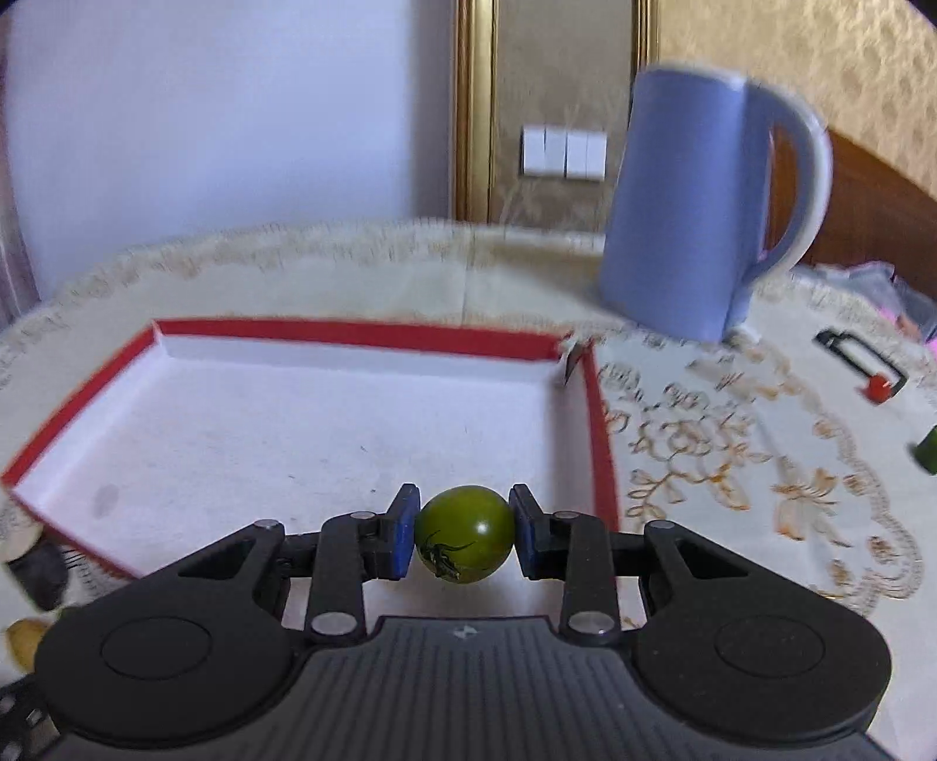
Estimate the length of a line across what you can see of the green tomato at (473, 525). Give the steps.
Real span ~ 3.1 cm
Edge pixels: (426, 566), (503, 500)
Apparent span = sqrt((503 - 426)**2 + (566 - 500)**2) = 101 px
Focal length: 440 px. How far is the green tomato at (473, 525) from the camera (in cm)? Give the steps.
Distance = focal length * real span / apparent span = 440 * 3.1 / 101 = 13.5 cm
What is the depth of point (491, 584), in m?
0.162
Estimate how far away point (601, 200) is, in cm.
79.5
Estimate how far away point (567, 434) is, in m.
0.227
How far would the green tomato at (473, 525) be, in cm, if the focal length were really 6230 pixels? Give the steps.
Distance = focal length * real span / apparent span = 6230 * 3.1 / 101 = 191.2 cm
